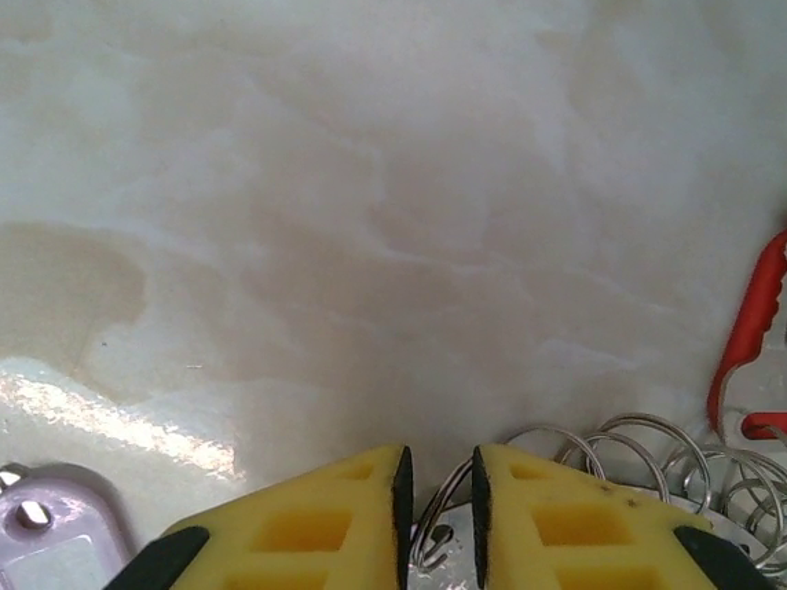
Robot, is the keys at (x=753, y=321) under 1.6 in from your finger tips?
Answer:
no
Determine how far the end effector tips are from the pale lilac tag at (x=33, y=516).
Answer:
The fingertips are 72 mm from the pale lilac tag at (x=33, y=516).
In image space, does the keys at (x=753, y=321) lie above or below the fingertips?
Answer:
The keys at (x=753, y=321) appears above the fingertips in the picture.
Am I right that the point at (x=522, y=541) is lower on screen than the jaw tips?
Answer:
Yes.
